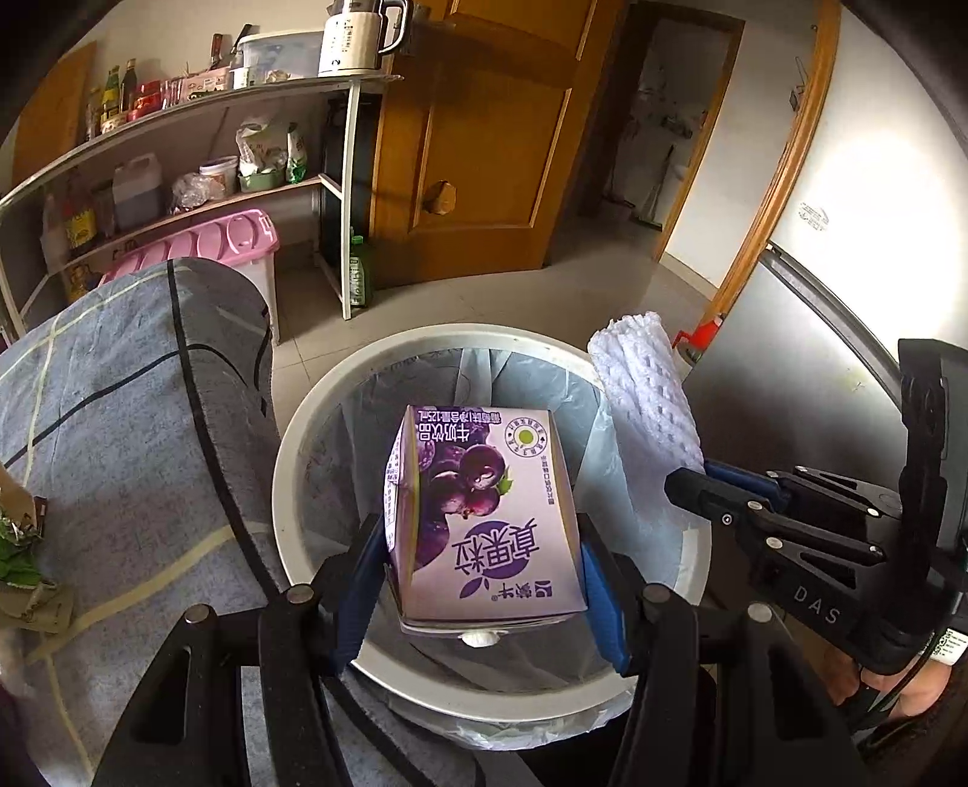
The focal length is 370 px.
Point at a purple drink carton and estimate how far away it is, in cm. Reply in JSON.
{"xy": [478, 507], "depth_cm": 10.4}
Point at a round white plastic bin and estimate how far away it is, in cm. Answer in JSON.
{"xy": [435, 695], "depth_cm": 10.9}
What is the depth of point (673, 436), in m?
0.153
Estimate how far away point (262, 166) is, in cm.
73.3
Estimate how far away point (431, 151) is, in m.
0.885
